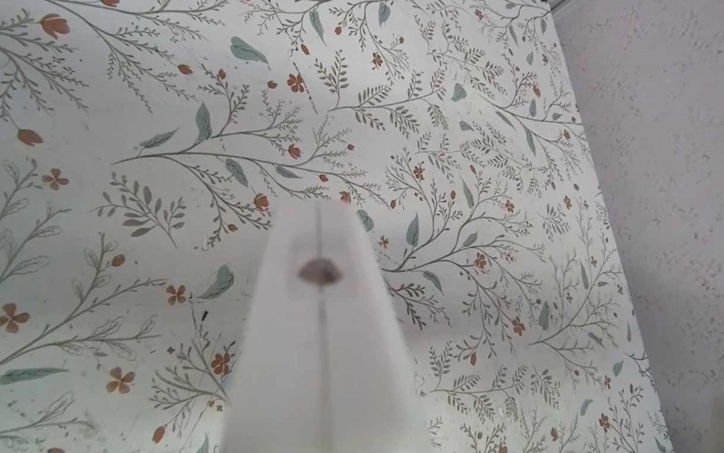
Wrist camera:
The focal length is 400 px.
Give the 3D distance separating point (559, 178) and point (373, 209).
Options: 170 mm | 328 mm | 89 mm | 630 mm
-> 328 mm
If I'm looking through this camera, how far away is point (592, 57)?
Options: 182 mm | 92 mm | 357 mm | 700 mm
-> 700 mm
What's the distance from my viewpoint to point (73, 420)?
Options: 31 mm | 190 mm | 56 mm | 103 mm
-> 190 mm
